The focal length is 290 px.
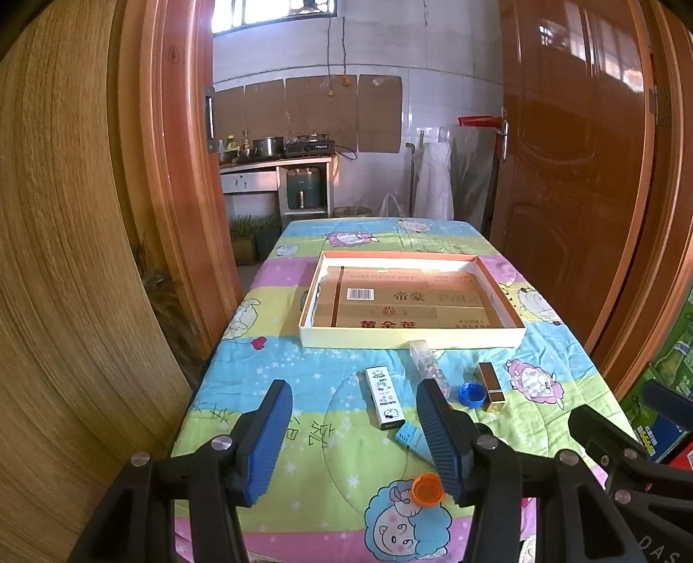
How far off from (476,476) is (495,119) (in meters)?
1.924

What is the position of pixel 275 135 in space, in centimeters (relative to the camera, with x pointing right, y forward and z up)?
(-56.3, 206.4, 117.0)

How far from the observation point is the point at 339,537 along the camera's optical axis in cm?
16.0

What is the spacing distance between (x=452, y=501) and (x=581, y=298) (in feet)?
2.323

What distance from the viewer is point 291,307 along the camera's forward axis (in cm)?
43.9

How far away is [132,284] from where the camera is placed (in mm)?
222

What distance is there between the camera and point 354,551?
0.489ft

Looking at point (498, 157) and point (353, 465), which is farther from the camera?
point (498, 157)

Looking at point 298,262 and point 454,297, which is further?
point 298,262

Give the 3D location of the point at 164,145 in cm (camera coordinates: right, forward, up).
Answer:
(-20.0, 25.0, 15.5)

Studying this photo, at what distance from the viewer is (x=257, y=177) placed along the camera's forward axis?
1746 mm

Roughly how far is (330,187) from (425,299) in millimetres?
1592

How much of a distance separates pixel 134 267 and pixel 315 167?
70.04 inches

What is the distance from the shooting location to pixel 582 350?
32.7cm

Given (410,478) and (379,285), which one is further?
(379,285)

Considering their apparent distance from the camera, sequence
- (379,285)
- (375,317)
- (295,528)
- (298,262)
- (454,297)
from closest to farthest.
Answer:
(295,528) → (375,317) → (454,297) → (379,285) → (298,262)

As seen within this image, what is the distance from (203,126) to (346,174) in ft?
6.592

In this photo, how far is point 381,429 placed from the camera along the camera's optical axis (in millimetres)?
253

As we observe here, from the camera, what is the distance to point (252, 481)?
63mm

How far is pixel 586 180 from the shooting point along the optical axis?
54.8 cm

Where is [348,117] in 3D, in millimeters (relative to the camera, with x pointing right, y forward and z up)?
(3, 2000, 1275)

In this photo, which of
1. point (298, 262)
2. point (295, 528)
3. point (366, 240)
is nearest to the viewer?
point (295, 528)

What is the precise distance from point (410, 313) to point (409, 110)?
2118 millimetres
